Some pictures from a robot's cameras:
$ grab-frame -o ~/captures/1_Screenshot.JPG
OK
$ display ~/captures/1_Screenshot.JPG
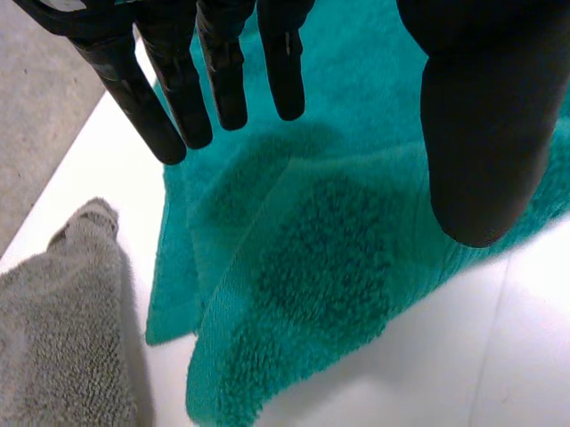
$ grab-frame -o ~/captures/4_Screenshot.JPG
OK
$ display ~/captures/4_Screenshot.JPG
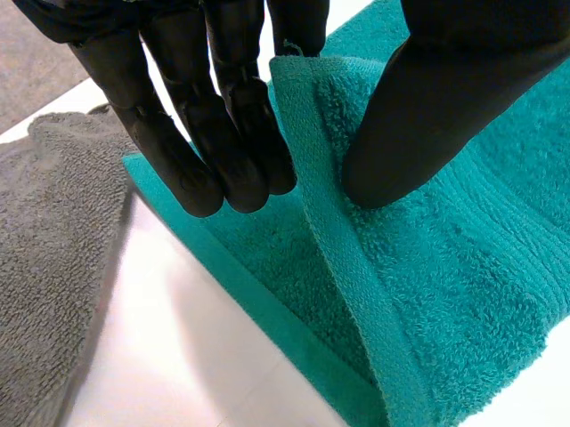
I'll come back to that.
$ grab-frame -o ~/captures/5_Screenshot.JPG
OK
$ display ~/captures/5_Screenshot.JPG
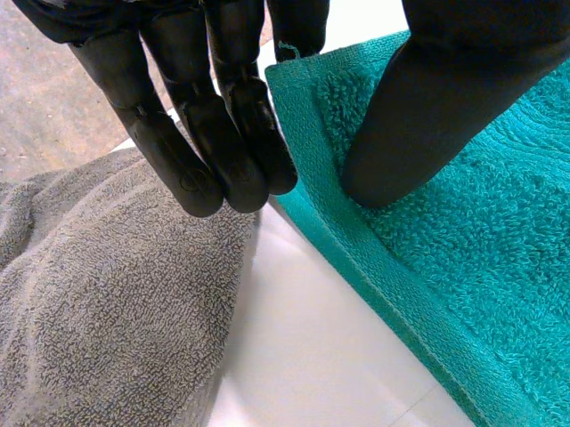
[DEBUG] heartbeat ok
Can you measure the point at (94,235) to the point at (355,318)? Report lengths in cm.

18.1

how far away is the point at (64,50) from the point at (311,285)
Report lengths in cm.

48.8

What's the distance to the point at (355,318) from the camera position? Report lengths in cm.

18.7

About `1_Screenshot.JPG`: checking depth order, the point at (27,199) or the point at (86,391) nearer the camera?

point at (86,391)

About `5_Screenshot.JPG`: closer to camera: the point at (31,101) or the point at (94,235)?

point at (94,235)

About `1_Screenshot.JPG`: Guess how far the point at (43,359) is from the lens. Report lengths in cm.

18.3

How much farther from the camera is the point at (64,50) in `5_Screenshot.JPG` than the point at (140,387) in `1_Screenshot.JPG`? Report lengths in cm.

28.0

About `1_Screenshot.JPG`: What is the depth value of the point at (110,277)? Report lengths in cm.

21.9

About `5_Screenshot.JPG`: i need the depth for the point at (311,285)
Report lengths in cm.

20.6

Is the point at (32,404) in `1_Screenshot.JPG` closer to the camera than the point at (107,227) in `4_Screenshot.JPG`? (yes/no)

yes

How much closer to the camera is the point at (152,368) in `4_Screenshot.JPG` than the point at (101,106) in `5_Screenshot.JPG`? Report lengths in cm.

34.4

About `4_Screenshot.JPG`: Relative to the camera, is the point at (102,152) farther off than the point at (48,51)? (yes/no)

no

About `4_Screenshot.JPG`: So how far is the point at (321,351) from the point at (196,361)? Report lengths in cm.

6.3

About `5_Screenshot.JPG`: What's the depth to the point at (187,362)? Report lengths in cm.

18.4

